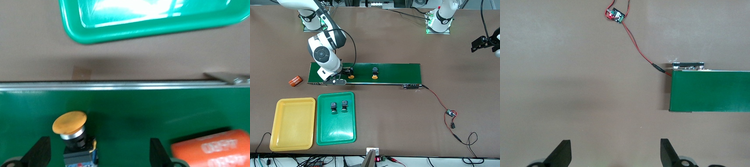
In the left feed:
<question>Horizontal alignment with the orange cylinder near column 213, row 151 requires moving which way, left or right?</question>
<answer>Right.</answer>
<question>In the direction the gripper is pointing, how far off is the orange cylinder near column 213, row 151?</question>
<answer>0.020 meters.</answer>
